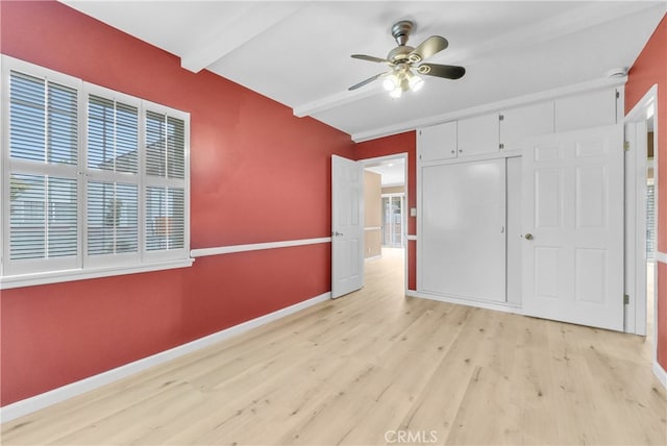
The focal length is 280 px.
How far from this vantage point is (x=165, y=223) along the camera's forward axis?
228 centimetres

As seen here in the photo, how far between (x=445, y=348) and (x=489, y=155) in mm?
2425

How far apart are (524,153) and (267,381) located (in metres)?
3.51

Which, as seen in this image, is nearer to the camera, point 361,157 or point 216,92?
point 216,92

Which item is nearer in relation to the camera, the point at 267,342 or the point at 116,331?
the point at 116,331

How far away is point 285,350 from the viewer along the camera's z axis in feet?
8.13

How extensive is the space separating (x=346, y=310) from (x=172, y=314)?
6.48 feet

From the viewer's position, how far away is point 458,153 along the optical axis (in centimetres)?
376

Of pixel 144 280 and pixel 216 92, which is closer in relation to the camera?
pixel 144 280

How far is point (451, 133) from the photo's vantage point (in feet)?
12.5

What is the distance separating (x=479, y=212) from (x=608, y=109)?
5.15ft

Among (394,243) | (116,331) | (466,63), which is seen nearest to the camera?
(116,331)

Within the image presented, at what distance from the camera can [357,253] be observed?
14.8ft

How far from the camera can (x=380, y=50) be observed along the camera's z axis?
2.32 metres

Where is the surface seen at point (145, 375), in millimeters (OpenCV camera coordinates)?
(-1392, 1130, 2084)

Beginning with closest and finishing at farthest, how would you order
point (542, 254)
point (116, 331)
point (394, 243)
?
point (116, 331) → point (542, 254) → point (394, 243)

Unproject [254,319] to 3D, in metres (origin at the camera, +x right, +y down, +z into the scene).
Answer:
(-0.84, 1.03, 3.01)

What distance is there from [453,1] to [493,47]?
0.63 metres

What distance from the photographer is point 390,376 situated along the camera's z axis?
81.0 inches

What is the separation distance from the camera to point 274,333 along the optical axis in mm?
2840

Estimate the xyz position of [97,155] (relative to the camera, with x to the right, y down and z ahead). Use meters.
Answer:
(-1.62, -0.46, 1.93)

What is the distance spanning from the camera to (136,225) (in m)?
2.12

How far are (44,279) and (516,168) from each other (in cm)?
443
